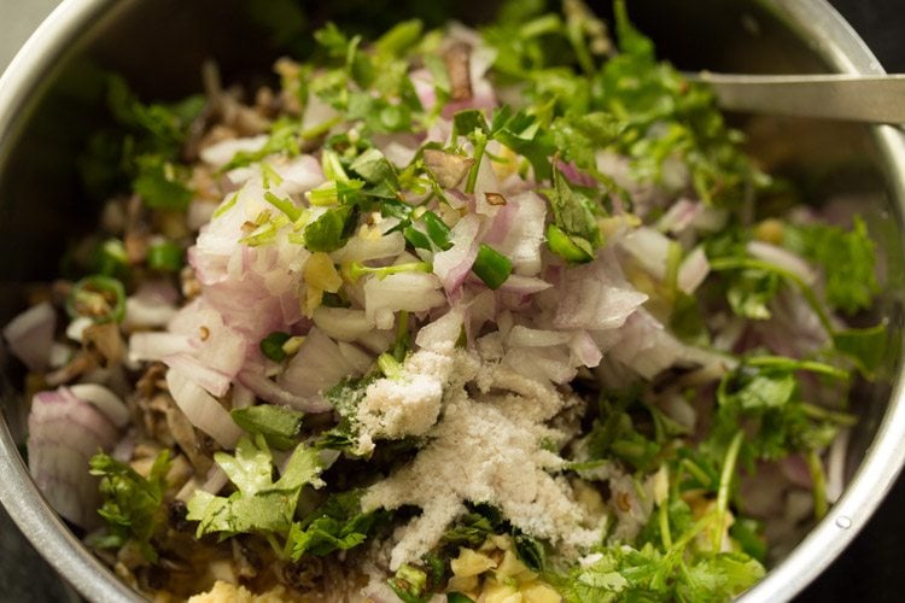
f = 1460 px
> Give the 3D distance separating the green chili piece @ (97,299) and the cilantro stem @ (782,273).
About 0.126 m apart.
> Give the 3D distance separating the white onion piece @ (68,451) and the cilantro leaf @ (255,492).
About 0.039 m apart.
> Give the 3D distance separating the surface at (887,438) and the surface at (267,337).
About 0.103 m apart.
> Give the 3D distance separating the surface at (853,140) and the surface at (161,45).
About 0.132 m apart.
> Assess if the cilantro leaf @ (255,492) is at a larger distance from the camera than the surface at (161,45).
No.
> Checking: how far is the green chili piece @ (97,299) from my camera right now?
I'd estimate 0.269 m.
